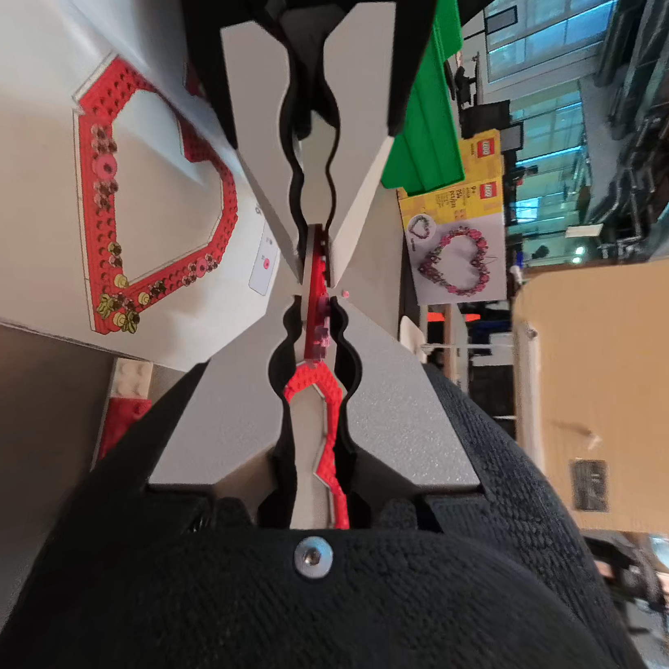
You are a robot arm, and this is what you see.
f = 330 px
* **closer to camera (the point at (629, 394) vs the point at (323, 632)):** the point at (323, 632)
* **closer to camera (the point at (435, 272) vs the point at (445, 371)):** the point at (435, 272)
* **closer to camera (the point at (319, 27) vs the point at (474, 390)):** the point at (319, 27)
